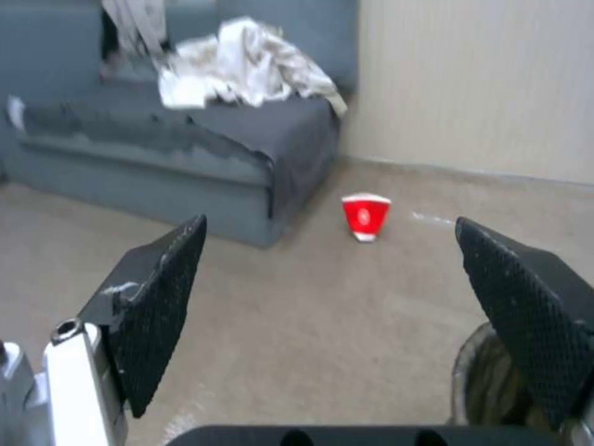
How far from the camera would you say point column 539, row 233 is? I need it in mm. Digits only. 1004
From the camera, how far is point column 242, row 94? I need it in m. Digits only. 1.087
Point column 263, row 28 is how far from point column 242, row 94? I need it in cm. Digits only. 23.7
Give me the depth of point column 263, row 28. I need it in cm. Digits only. 116.4
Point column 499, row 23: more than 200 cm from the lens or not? No.
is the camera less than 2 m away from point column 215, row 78 Yes.
